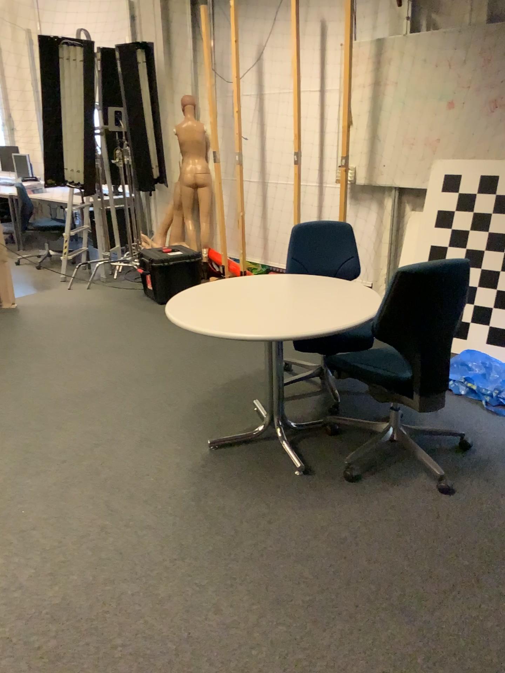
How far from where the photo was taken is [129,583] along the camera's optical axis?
192 cm

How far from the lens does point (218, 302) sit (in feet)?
8.29

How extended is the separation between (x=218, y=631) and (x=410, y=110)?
3.54m

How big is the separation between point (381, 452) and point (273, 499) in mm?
590

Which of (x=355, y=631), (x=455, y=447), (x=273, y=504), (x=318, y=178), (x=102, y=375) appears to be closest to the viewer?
(x=355, y=631)

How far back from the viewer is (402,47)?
3.88 metres

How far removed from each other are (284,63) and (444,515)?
379 cm

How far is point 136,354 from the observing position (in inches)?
152

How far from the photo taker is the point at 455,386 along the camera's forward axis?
10.9 ft

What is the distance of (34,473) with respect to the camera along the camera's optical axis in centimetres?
255

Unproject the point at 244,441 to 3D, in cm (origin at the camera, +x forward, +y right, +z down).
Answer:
(277, -3, 56)

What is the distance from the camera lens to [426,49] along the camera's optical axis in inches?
149

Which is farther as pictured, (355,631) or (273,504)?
(273,504)

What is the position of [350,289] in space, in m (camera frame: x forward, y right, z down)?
(2.70, 0.48, -0.19)

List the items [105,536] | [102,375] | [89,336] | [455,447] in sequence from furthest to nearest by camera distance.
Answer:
1. [89,336]
2. [102,375]
3. [455,447]
4. [105,536]

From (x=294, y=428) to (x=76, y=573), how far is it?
1.33 meters

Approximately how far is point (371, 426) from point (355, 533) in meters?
0.82

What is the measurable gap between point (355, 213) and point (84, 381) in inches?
96.9

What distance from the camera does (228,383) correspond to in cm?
341

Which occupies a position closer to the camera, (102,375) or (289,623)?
(289,623)

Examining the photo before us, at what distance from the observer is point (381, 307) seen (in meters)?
2.33

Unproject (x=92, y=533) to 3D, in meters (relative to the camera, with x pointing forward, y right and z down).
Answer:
(2.16, -0.62, 0.79)

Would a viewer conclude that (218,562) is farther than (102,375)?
No
